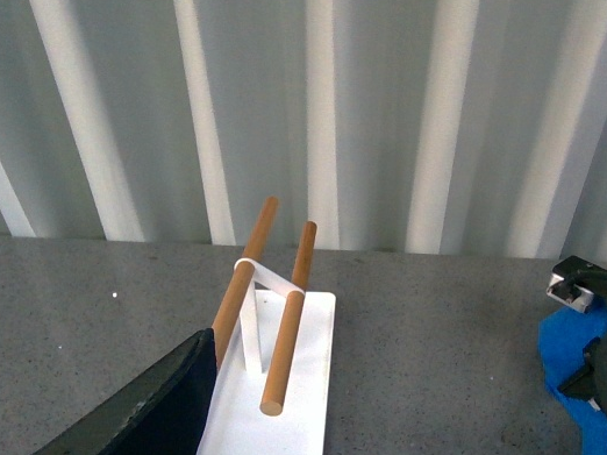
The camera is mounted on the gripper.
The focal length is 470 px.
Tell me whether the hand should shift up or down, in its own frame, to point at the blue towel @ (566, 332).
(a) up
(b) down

b

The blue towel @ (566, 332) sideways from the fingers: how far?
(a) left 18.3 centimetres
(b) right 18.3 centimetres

b

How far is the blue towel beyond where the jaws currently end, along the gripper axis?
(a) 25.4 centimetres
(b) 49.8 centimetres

a

